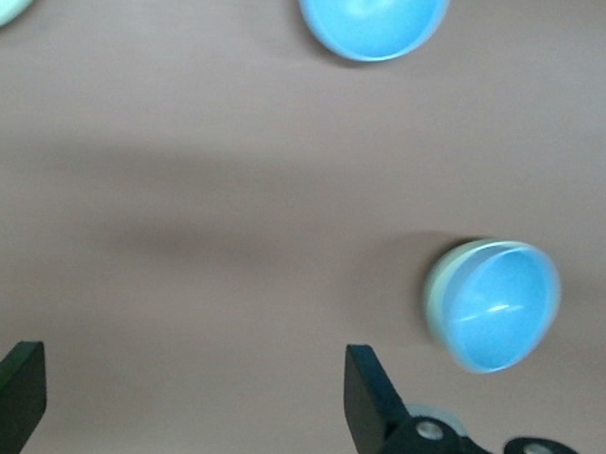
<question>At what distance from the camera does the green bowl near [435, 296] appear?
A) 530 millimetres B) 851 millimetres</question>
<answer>A</answer>
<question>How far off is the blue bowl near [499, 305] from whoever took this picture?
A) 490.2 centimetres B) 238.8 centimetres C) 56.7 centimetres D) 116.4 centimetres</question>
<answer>C</answer>
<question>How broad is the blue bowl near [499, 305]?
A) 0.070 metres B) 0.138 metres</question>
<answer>B</answer>
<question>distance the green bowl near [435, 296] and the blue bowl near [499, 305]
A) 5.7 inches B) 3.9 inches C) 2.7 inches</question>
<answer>B</answer>
